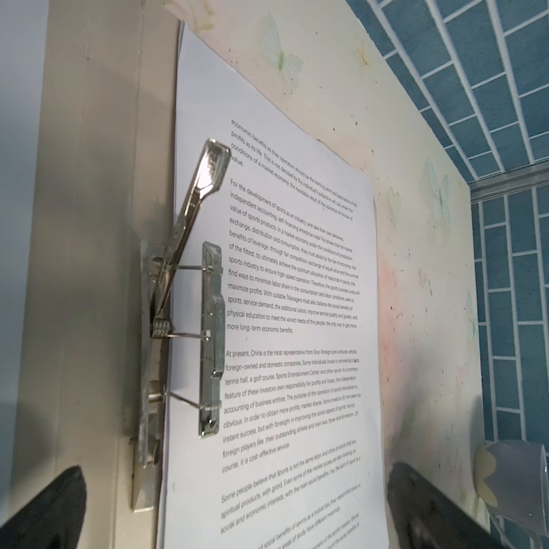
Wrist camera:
Lining up with the silver clip at 211,311 — what's the left/right and up/down move for the gripper?
1: left: 0.008 m, down: 0.028 m
2: left: 0.008 m, up: 0.028 m
2
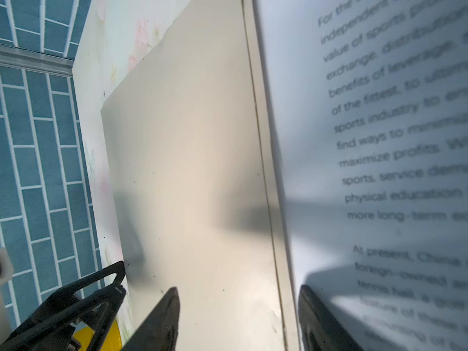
Lining up with the text sheet at 406,152 — what's the left/right and up/down move for the gripper?
1: right: 0.054 m, down: 0.068 m
2: left: 0.054 m, down: 0.068 m
3: right: 0.054 m, up: 0.068 m
4: left: 0.054 m, up: 0.068 m
3
